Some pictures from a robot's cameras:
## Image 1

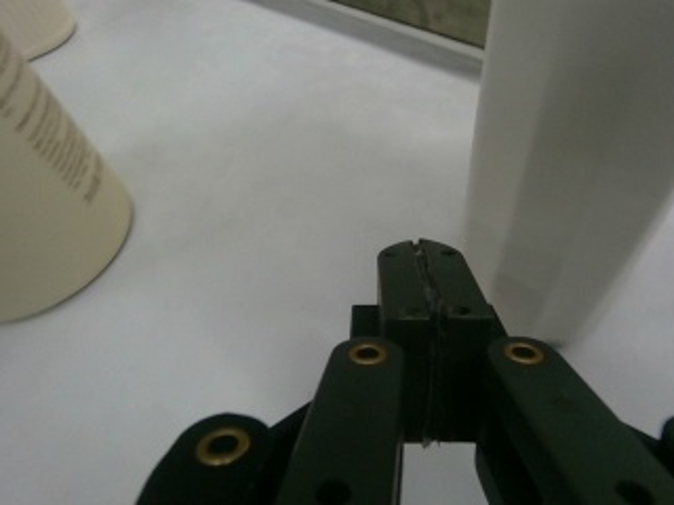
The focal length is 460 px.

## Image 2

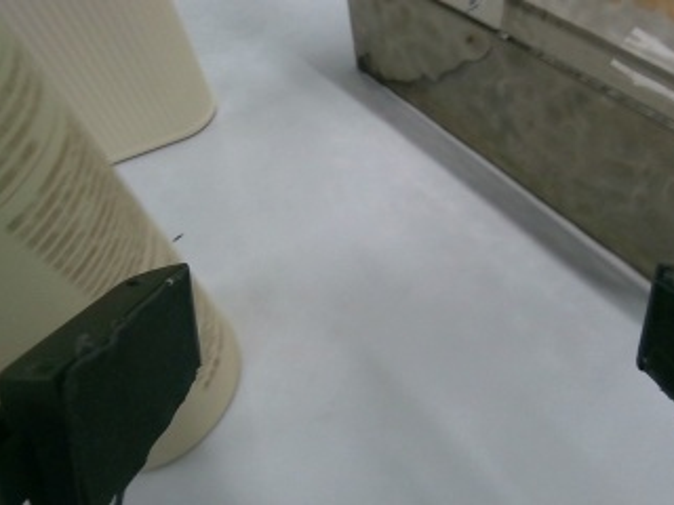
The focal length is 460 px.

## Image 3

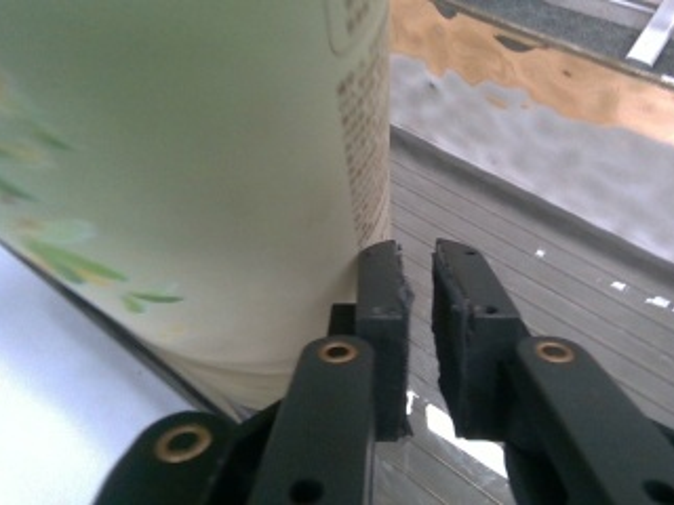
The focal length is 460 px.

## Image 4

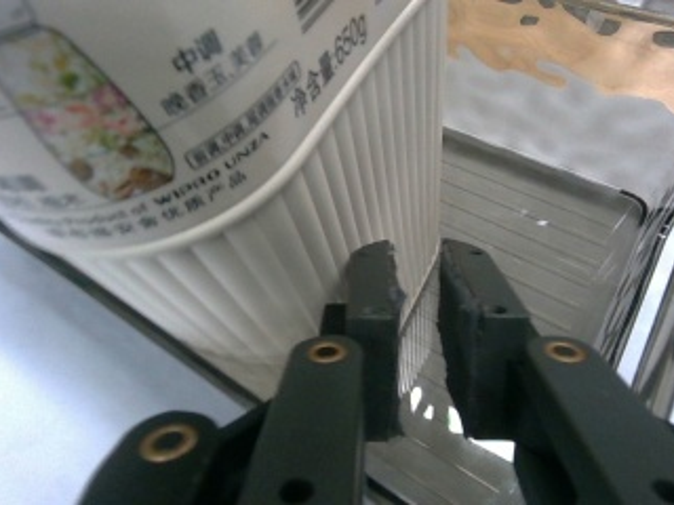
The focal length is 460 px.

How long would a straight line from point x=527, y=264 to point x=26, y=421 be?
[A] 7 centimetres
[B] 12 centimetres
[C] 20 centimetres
C
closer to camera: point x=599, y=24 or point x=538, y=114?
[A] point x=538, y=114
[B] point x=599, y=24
B
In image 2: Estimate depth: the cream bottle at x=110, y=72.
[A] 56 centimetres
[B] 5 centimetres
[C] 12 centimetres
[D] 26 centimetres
D
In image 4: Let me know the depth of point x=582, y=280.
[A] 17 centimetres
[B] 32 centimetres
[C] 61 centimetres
A
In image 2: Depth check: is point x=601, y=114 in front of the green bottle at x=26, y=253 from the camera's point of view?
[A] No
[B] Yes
A
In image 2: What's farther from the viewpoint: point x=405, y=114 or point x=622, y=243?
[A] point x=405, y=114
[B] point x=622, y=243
A
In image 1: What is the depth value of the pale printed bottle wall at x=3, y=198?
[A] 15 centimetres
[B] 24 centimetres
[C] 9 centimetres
A
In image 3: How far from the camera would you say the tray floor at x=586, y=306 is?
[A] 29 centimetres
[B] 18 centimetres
B
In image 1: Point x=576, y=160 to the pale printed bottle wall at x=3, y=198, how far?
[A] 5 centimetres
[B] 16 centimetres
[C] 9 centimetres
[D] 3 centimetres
B
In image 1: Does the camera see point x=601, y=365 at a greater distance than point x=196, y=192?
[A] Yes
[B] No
B
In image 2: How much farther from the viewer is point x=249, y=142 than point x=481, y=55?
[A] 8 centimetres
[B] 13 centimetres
A
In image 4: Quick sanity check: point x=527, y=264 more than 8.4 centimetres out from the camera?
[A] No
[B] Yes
B
